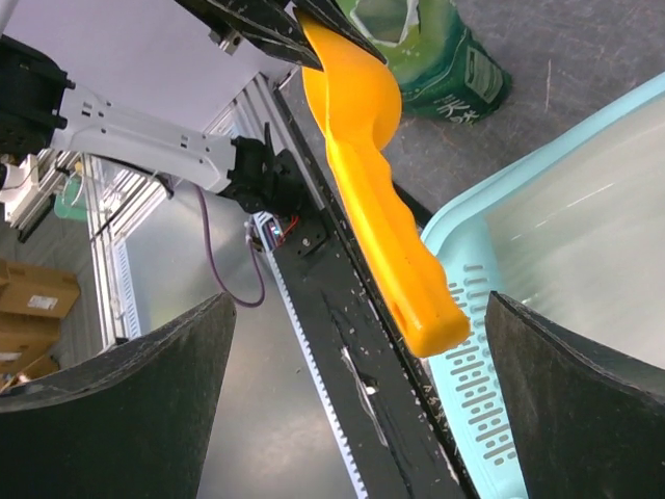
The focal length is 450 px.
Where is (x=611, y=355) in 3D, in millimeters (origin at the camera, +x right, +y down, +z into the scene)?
(58, 22, 89)

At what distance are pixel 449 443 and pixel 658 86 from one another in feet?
1.30

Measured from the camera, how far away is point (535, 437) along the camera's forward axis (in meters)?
0.10

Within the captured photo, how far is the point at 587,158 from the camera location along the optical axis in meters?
0.46

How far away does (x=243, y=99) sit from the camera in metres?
0.89

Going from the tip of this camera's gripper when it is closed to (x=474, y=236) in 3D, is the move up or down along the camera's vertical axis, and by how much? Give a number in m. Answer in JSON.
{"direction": "up", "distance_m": 0.030}

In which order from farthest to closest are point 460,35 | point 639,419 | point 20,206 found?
point 20,206
point 460,35
point 639,419

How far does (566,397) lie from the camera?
87 millimetres

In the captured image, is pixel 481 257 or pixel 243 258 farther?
pixel 243 258

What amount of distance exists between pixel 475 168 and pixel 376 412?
1.070 feet

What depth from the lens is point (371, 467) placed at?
0.53 metres

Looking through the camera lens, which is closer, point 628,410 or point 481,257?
point 628,410

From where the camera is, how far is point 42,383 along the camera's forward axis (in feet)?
0.28

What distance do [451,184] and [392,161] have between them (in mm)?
103

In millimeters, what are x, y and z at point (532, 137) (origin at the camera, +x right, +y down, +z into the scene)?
(238, -133, 516)

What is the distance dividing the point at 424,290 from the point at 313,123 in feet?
2.10

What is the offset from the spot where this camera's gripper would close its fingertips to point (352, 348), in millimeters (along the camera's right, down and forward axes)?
(19, 113, 442)

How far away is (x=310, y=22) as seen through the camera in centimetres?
24.1

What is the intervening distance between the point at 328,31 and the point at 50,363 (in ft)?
10.10

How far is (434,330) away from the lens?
0.495ft

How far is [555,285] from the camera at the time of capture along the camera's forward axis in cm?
45.7

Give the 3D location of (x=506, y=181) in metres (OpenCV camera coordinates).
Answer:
(0.159, -0.062, 0.397)

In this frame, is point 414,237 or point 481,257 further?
point 481,257

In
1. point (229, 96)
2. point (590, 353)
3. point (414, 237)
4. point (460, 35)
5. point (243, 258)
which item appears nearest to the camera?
point (590, 353)

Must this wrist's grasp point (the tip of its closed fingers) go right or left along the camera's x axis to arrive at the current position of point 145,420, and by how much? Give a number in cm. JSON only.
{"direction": "left", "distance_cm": 4.6}

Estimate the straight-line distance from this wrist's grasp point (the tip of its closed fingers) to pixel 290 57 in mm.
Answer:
189
